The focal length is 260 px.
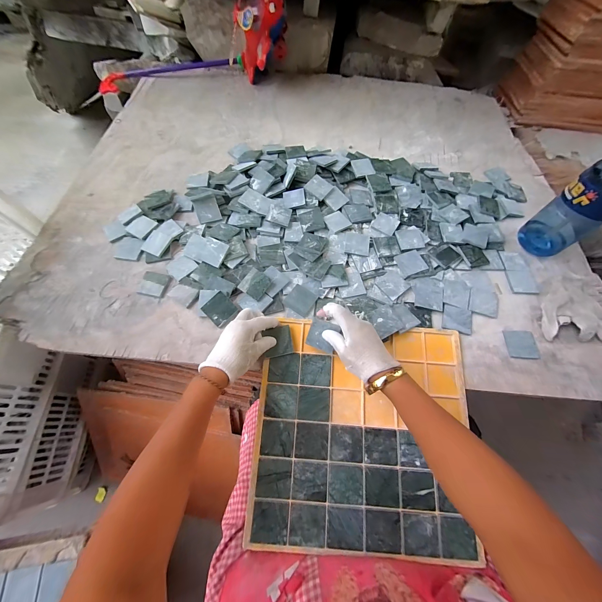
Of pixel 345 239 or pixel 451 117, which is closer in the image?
pixel 345 239

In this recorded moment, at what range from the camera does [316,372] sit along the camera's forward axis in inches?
16.55

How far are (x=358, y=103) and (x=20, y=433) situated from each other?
1.131 metres

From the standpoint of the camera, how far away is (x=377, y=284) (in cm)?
48.9

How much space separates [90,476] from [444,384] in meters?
0.976

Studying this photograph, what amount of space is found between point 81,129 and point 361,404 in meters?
1.831

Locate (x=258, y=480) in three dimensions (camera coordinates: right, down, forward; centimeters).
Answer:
(-6.1, 26.2, 37.4)

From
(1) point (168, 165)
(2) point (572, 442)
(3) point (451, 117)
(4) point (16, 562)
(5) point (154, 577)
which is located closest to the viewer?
(5) point (154, 577)

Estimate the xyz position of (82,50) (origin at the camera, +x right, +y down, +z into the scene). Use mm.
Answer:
(-874, -1004, 1029)

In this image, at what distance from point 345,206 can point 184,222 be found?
0.353 metres

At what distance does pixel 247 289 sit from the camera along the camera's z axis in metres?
0.481

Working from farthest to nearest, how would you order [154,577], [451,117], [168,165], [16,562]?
1. [451,117]
2. [168,165]
3. [16,562]
4. [154,577]

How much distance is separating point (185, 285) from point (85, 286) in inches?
7.36

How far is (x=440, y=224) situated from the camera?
539 mm

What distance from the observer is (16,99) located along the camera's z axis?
1.396 m

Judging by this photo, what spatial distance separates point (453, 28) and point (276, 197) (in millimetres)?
1289

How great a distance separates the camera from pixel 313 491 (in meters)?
0.367

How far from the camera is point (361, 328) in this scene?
1.158 ft

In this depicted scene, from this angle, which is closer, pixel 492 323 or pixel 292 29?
pixel 492 323

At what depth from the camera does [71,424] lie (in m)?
0.660

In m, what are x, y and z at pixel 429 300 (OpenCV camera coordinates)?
(0.235, -0.001, 0.468)

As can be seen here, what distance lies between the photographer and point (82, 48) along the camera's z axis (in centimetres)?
102.5

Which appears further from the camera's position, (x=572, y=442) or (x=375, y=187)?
(x=572, y=442)
